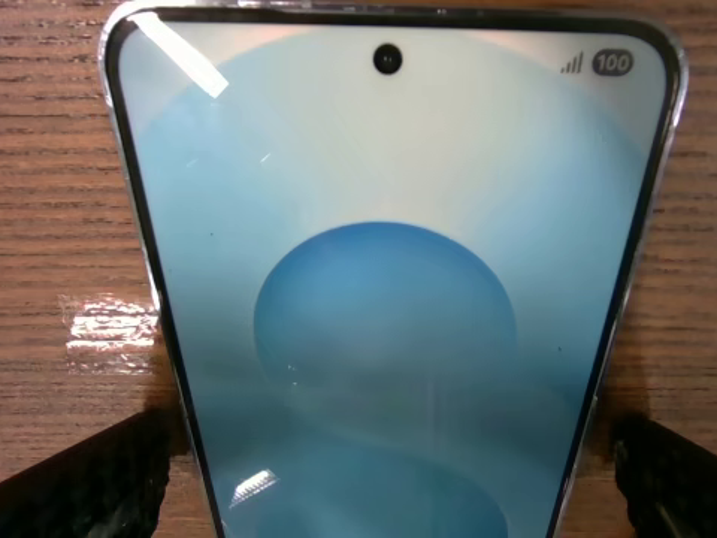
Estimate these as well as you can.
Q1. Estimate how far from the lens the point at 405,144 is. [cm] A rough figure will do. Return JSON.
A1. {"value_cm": 6}

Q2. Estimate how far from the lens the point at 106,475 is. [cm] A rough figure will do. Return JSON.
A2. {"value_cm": 8}

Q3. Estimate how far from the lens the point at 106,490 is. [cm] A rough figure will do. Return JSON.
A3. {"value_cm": 8}

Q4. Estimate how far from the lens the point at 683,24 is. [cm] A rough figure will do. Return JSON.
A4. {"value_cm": 6}

